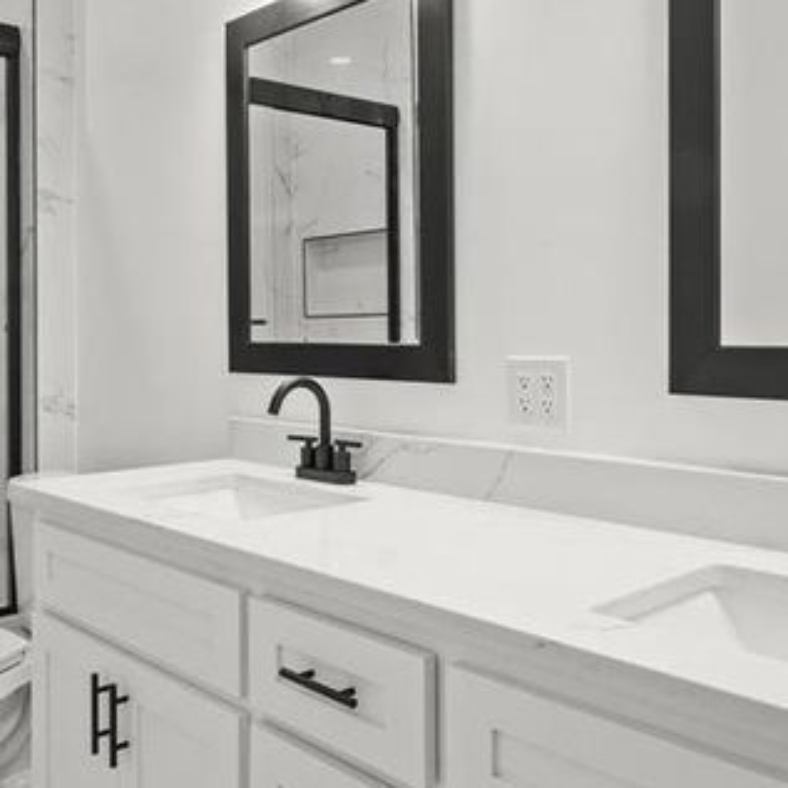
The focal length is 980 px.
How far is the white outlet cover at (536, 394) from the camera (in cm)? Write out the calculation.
Endpoints: (536, 356), (536, 428)
Real size ≈ 11.4 cm
Size in the image = 428 − 356 = 72 px
Depth = focal length × real size ÷ size in the image = 980 × 11.4 ÷ 72 = 155.2 cm
